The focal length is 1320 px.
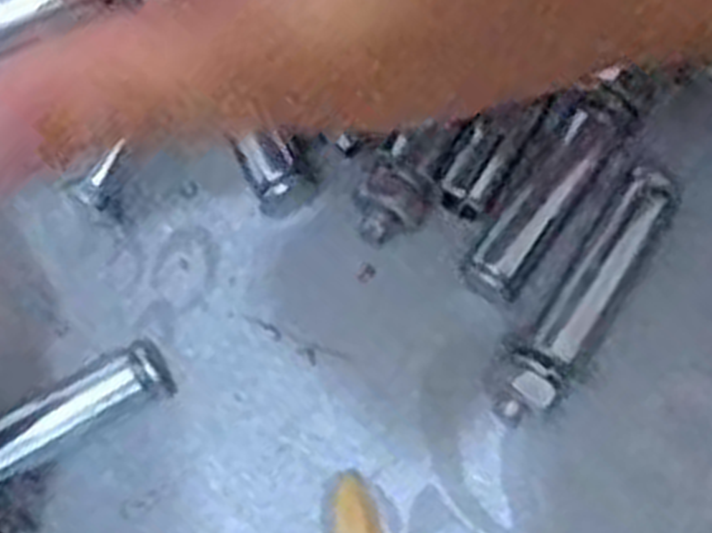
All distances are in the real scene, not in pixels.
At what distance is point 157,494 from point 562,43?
11.2cm

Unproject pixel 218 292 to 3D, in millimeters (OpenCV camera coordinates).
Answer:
(-26, 5, 255)

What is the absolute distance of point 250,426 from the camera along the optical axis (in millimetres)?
247

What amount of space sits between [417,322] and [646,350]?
43 millimetres

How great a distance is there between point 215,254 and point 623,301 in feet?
0.257

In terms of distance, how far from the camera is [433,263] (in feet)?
0.823

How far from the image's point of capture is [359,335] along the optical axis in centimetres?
25.0

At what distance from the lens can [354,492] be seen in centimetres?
23.7

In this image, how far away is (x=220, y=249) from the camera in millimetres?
257

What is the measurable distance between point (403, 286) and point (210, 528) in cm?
5.7

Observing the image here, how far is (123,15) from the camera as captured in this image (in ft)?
0.550

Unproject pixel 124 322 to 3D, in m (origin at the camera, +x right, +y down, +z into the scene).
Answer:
(-0.044, 0.011, 0.255)

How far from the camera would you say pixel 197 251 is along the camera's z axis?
0.846ft

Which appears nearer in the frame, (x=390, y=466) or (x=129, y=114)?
(x=129, y=114)

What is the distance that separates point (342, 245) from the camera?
0.254 metres

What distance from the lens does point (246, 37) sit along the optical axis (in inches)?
6.80

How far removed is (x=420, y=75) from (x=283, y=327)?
8.0 centimetres

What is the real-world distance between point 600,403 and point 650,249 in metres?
0.030

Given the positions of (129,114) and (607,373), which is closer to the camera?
(129,114)

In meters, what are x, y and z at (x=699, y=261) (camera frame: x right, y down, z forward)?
(0.064, -0.001, 0.245)

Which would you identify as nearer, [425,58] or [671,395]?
[425,58]
